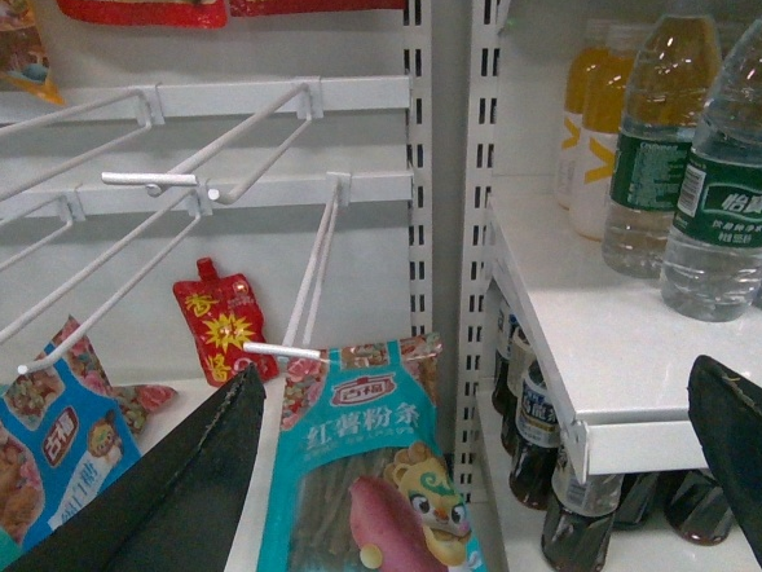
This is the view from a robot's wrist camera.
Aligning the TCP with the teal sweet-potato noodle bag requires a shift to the left.
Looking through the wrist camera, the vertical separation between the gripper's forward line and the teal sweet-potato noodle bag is 34.4 cm down.
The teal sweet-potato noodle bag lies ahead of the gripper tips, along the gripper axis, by 25.7 cm.
